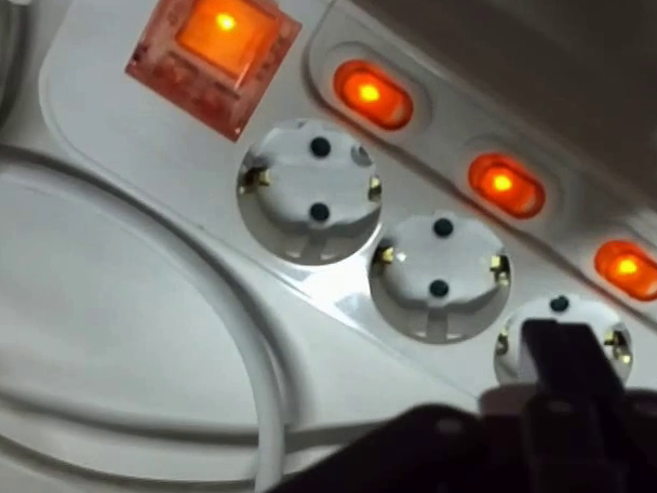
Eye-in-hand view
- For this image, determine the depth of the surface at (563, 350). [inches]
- ~5.8 inches.
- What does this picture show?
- A white power strip with round sockets and glowing orange switches lies beside a white cable, with a dark gripper at the bottom edge.
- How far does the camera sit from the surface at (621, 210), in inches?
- ~8.1 inches.
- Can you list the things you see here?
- Power strip, sockets, lit switches, white cable, black gripper
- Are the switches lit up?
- Yes, they are glowing
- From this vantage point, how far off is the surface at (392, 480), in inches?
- ~4.1 inches.
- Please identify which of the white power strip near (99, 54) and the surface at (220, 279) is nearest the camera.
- The white power strip near (99, 54).
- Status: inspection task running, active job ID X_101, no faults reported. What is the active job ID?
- X_101
